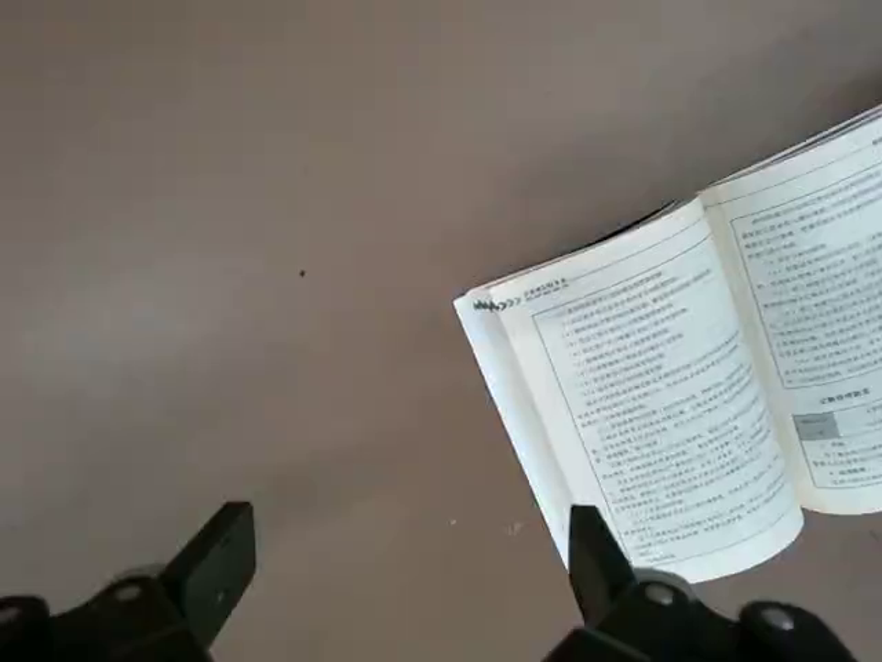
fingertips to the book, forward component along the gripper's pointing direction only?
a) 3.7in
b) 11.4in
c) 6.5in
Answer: c) 6.5in
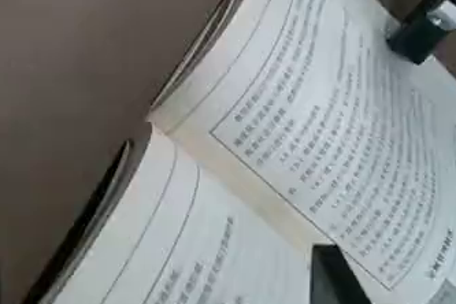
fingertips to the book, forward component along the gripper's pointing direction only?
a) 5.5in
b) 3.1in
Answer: b) 3.1in
